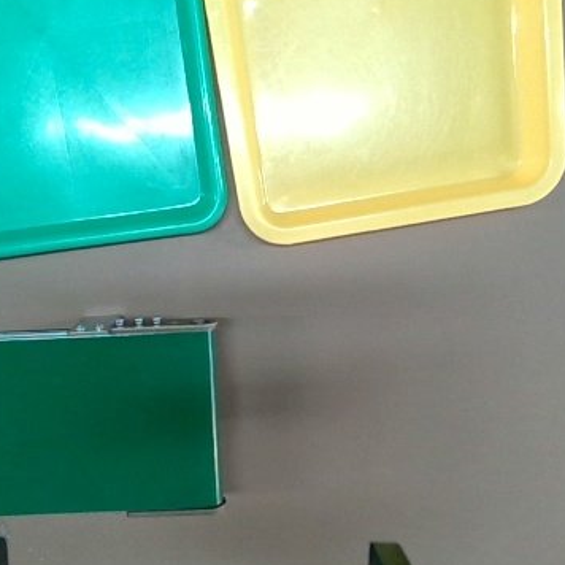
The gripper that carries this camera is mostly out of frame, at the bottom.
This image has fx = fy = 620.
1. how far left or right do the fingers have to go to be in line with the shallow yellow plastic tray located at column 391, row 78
14.1 centimeters to the right
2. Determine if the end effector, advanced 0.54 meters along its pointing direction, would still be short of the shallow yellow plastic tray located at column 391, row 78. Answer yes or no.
No
